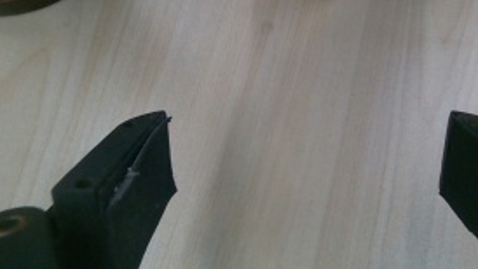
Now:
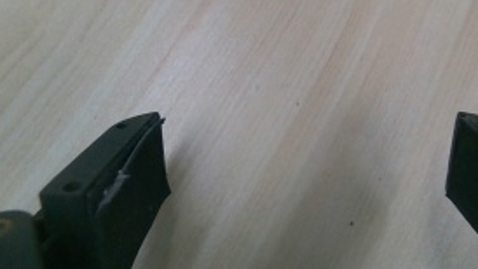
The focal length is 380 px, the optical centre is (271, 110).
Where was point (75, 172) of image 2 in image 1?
on the gripper
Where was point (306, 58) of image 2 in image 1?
out of view
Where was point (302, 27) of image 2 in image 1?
out of view
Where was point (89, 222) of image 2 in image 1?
on the gripper
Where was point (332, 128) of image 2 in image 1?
out of view
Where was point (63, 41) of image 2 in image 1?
out of view
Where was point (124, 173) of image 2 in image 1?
on the gripper
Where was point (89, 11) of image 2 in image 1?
out of view
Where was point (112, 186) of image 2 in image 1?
on the gripper
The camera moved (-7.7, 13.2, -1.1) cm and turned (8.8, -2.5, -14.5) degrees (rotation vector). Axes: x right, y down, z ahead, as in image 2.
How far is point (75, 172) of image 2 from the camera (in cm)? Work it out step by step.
Same point in image 1: it moves with the camera, so can't triangulate
Depth by eye ≈ 6.7 cm
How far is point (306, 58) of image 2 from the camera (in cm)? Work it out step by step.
Same point in image 1: out of view, so can't triangulate
Depth by eye ≈ 13.1 cm
